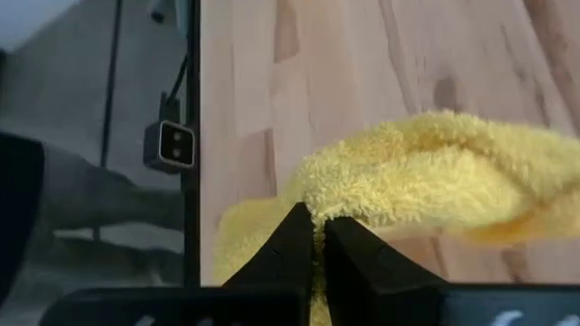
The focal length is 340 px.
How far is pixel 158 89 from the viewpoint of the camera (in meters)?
1.828

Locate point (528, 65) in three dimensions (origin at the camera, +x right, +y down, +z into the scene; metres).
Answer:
(0.167, -0.068, 0.235)

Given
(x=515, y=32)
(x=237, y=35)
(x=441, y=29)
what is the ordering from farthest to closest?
(x=237, y=35)
(x=441, y=29)
(x=515, y=32)

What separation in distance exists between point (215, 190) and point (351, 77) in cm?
17.4

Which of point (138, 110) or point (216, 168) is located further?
point (138, 110)

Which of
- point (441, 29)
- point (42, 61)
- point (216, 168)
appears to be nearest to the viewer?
point (441, 29)

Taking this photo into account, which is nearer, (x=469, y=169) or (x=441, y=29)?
(x=469, y=169)

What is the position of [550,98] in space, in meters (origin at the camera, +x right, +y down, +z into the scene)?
(0.174, -0.043, 0.225)

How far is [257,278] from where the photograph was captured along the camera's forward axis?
60mm

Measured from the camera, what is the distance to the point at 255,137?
0.338 metres

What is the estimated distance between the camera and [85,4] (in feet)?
8.371

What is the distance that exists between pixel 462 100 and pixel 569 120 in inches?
2.55

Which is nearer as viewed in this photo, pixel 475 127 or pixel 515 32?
pixel 475 127

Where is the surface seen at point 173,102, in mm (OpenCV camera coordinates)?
(-130, -68, 371)

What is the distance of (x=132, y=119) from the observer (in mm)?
1877

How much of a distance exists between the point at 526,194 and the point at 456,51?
18.4 centimetres

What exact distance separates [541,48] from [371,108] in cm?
12.3

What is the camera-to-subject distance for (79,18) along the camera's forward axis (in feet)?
8.329

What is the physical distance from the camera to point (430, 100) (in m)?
0.263

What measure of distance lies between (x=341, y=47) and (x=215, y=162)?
0.563 ft

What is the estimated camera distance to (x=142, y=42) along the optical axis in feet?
6.619

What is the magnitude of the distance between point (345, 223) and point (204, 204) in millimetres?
282

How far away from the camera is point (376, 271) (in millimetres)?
63
